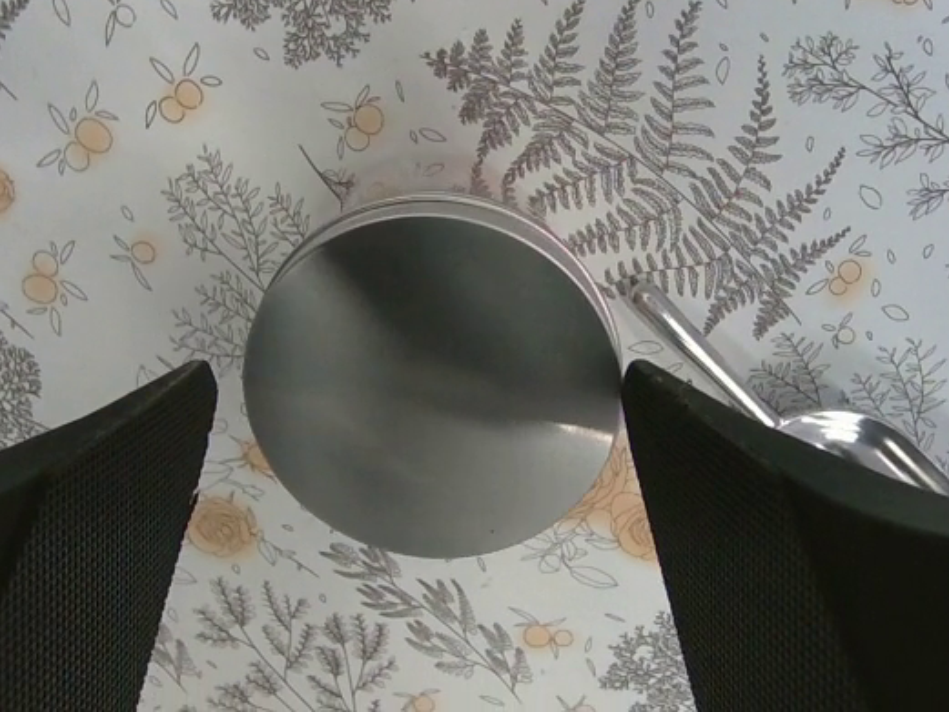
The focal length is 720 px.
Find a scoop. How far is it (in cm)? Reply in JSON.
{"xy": [857, 437], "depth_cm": 23.9}
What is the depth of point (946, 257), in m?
0.25
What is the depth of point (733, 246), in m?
0.25
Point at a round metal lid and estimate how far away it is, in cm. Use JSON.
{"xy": [432, 365], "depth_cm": 15.2}
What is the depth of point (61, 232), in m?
0.25
